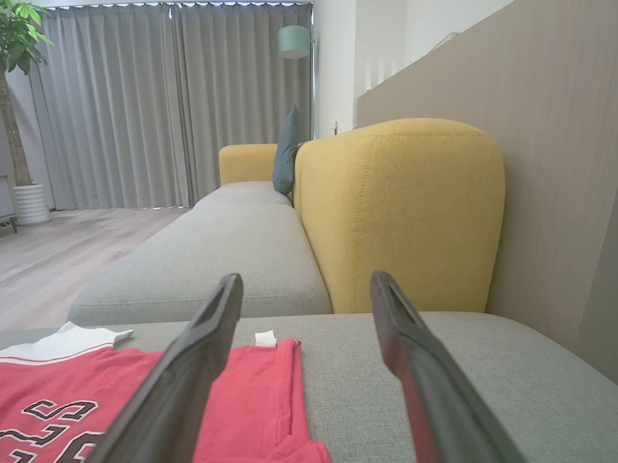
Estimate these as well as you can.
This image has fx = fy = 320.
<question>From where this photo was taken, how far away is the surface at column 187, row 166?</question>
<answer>I'd estimate 144.2 inches.</answer>
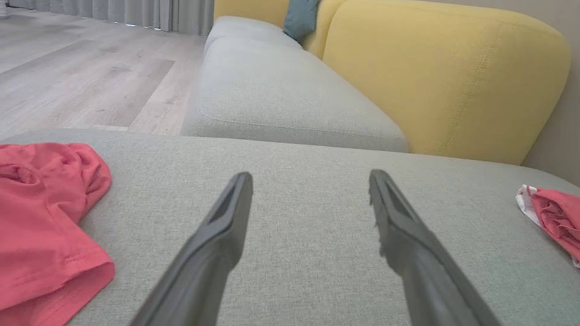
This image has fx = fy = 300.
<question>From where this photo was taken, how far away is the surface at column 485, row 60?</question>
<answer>I'd estimate 24.8 inches.</answer>
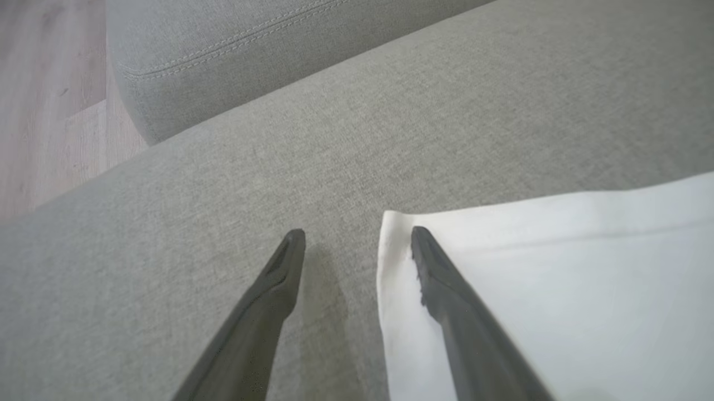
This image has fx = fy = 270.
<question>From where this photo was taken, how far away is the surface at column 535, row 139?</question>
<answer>I'd estimate 4.5 inches.</answer>
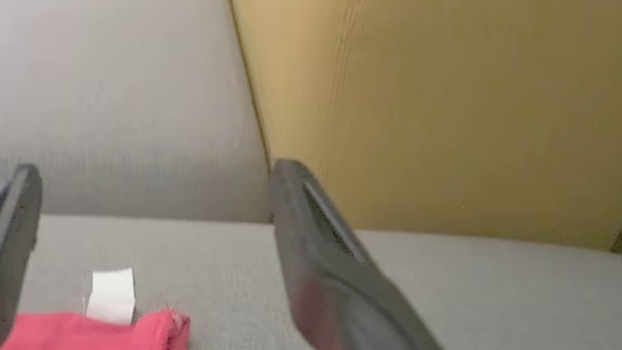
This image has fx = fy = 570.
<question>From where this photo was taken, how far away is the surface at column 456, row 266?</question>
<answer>I'd estimate 17.2 inches.</answer>
